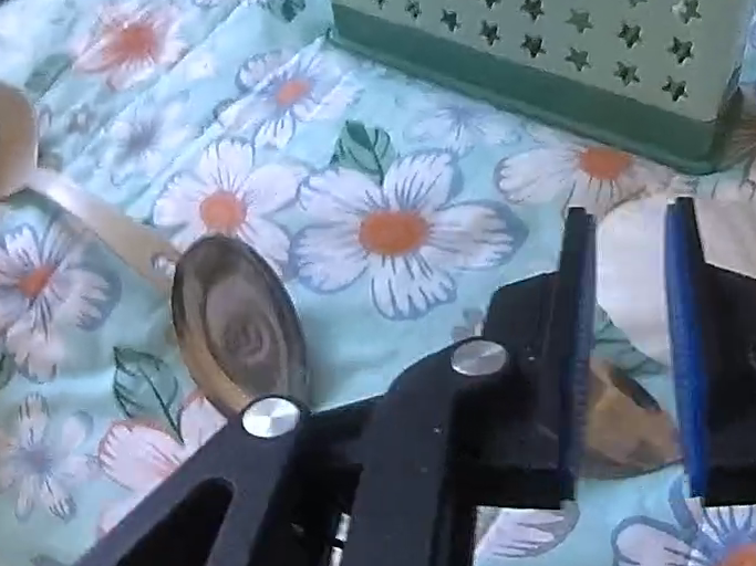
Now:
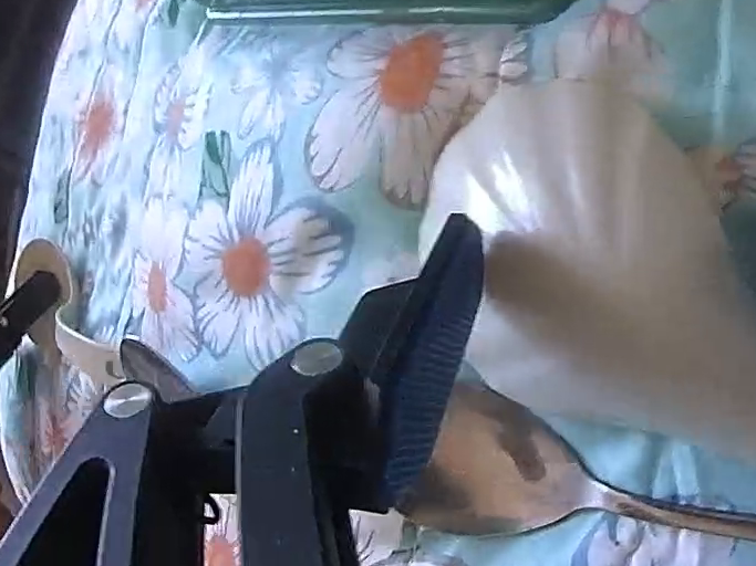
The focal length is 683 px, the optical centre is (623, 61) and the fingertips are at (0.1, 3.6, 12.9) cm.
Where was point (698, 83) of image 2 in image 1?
out of view
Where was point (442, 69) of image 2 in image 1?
[632, 168]
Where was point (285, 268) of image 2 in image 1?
[446, 244]
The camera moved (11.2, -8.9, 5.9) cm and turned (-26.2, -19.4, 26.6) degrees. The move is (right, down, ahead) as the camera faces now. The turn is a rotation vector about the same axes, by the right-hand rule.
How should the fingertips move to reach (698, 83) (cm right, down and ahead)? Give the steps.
Match in image 1: out of view, so can't triangulate
Estimated depth ≈ 12.5 cm
Right of the camera = (x − centre x) × depth / focal length = (698 − 623) × 12.5 / 683 = 1.4 cm
Down from the camera = (y − centre y) × depth / focal length = (83 − 61) × 12.5 / 683 = 0.4 cm
Offset = (right, down, depth) − fingertips = (1.4, 0.4, 12.5) − (0.1, 3.6, 12.9) = (1.3, -3.2, -0.4) cm
Between the fingers? no
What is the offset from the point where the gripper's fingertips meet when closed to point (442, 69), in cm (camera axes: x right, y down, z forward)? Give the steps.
Match in image 1: (632, 168)
Lens distortion: small
With the camera's turn undone = (632, 168) rotated by (26.2, 19.4, -26.6) degrees = (850, -223)
Parallax in x = 850 − 442 = 408 px
Pixels from centre = 850 − 623 = 227 px
Depth = (focal length × move right − pixels from centre × move ahead) / parallax = (683 × 11.2 − 227 × 5.9) / 408 = (7649.6 − 1339.3) / 408 = 6310.3 / 408 = 15.5 cm
Right of the camera = (x − centre x) × depth / focal length = (442 − 623) × 15.5 / 683 = -4.1 cm
Down from the camera = (y − centre y) × depth / focal length = (69 − 61) × 15.5 / 683 = 0.2 cm
Offset = (right, down, depth) − fingertips = (-4.1, 0.2, 15.5) − (0.1, 3.6, 12.9) = (-4.2, -3.4, 2.6) cm
Between the fingers? no
